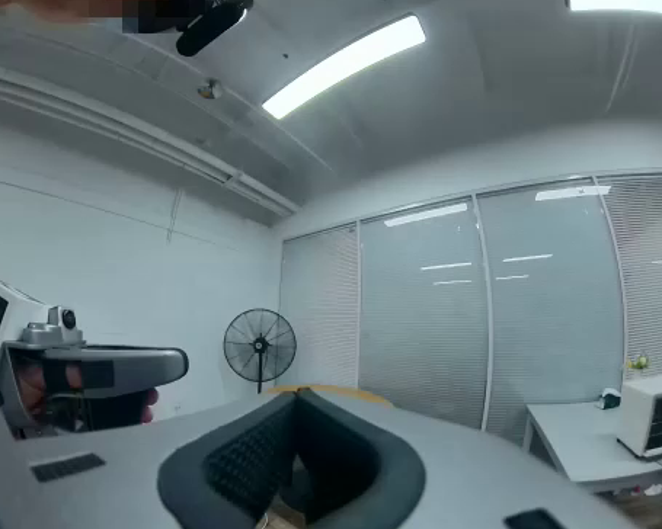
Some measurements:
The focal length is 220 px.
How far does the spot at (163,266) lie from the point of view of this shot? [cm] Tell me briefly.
Relative to the camera, the spot at (163,266) sits at a depth of 168 centimetres.
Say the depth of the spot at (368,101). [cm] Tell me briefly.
The range from the camera to the spot at (368,101) is 216 centimetres.
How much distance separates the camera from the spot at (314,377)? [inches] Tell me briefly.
Relative to the camera, the spot at (314,377) sits at a depth of 82 inches.
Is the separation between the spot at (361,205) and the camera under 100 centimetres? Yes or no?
no
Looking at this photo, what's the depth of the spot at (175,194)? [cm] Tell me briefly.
Seen from the camera, the spot at (175,194) lies at a depth of 188 centimetres.
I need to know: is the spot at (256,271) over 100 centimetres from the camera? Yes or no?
yes
